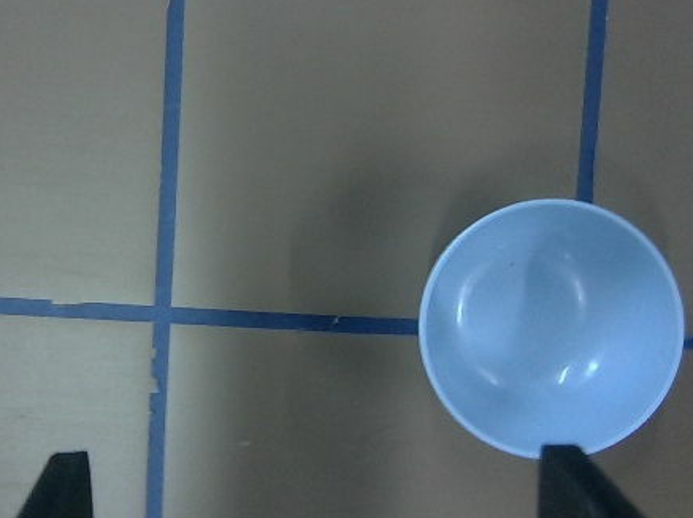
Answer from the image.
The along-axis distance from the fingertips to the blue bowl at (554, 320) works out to 264 mm.
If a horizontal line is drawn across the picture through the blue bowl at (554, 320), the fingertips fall below it.
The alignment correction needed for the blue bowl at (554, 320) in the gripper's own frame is 160 mm right and 42 mm down.
